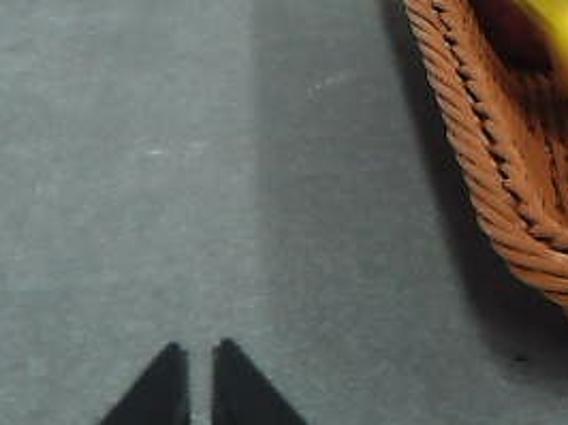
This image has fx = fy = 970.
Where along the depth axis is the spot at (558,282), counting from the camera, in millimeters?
214 mm

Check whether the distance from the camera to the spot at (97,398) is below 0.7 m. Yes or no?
yes

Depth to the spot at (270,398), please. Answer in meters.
0.108 m

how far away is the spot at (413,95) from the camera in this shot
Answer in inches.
15.1 in

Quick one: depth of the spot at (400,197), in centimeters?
33.4 cm

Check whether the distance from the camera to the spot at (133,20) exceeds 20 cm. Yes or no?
yes

